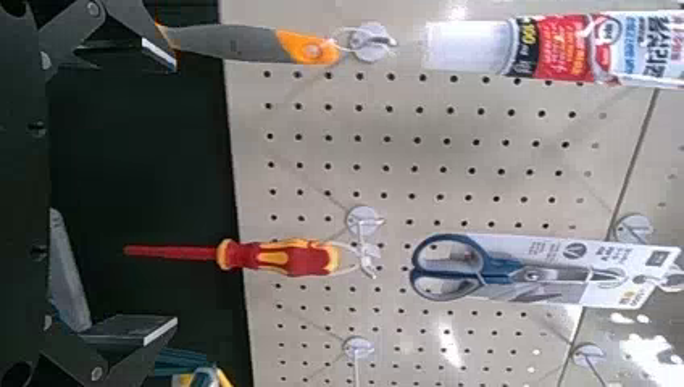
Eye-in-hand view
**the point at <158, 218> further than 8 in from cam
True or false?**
true

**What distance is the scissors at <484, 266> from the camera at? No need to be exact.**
~11 in

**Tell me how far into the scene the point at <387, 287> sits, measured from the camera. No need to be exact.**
~16 in

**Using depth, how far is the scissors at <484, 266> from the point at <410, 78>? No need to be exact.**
~7 in

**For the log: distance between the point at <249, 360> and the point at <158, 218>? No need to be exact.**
~9 in

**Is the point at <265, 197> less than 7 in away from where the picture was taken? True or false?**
false

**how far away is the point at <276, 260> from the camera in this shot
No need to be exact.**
~12 in

